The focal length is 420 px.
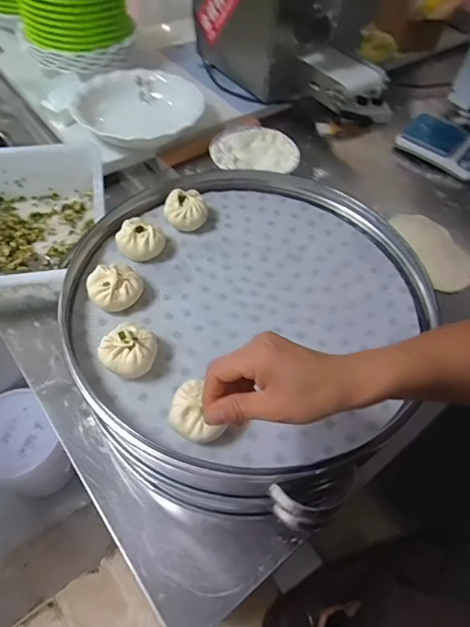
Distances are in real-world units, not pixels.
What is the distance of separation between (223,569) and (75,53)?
1.133 m

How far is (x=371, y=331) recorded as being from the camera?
0.570m

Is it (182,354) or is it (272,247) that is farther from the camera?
(272,247)

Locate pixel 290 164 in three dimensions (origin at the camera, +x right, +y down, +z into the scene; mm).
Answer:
(123, -333, 945)

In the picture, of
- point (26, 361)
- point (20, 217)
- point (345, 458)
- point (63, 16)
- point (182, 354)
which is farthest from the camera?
point (63, 16)

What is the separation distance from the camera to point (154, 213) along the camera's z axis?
0.690m

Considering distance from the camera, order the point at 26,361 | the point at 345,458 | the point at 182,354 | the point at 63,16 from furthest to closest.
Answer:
the point at 63,16 > the point at 26,361 > the point at 182,354 > the point at 345,458

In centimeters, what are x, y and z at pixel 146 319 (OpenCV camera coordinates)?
(-11.8, 0.8, 56.3)

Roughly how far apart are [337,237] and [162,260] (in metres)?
0.278

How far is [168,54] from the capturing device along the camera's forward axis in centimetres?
120.0

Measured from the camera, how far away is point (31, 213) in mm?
873

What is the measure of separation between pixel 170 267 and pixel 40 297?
10.15 inches

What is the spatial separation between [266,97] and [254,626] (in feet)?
4.521

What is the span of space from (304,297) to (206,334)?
152 millimetres

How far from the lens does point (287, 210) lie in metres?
0.705

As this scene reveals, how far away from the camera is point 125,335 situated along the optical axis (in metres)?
0.489

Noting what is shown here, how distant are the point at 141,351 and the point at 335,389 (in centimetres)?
24.4

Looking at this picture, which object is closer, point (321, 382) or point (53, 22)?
point (321, 382)

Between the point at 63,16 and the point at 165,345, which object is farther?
the point at 63,16

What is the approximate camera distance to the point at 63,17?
99.4 centimetres

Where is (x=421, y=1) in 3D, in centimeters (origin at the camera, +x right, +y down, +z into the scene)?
(56.5, -94.6, 128.3)

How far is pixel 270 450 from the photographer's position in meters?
0.469

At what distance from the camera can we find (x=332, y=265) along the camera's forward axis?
2.117ft
